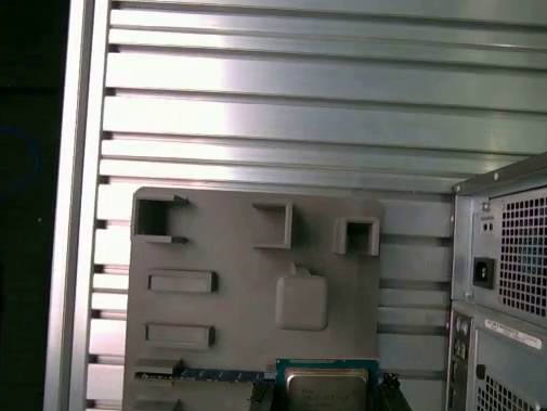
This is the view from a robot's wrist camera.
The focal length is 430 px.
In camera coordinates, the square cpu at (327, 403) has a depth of 0.15 meters.
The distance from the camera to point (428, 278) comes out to 0.37 meters.
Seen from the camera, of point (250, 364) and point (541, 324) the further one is point (250, 364).
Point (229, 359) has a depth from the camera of 0.37 meters.
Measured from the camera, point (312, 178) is 0.38 meters away.
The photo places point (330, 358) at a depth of 0.36 meters.
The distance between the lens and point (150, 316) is 0.37 meters.
